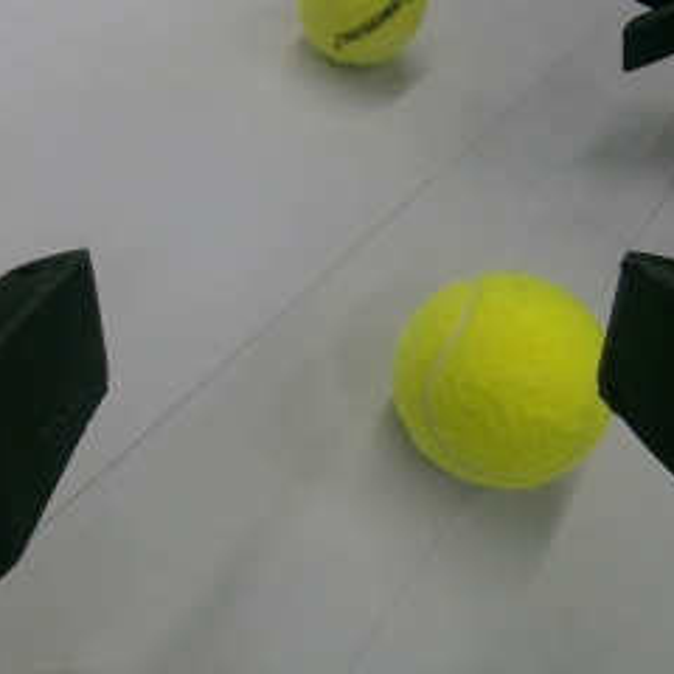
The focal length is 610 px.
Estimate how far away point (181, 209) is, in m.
0.253
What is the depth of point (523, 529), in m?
0.202
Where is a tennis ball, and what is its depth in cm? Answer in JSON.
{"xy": [501, 411], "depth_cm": 16.2}
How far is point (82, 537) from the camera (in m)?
0.175
